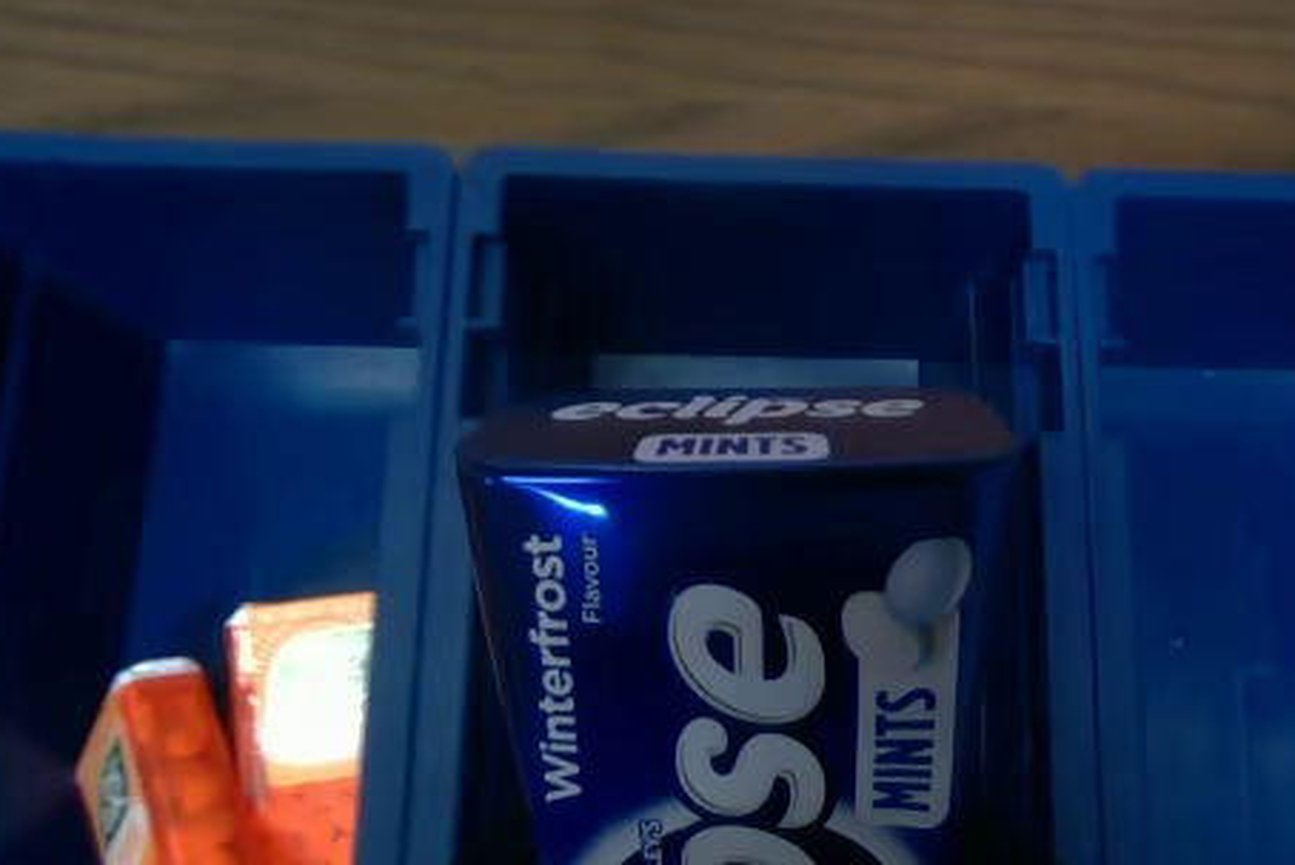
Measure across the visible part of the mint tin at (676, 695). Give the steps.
Actual size ≈ 3.3 cm
Opposite edges: (506, 695), (962, 695)
Apparent size = 962 - 506 = 456 px
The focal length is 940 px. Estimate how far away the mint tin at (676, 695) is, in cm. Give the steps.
Distance = focal length * actual size / apparent size = 940 * 3.3 / 456 = 6.8 cm
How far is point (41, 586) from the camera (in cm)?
16.9
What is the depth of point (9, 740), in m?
0.164
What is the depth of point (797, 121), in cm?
24.4
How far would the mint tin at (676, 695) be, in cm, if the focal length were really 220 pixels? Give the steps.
Distance = focal length * actual size / apparent size = 220 * 3.3 / 456 = 1.6 cm
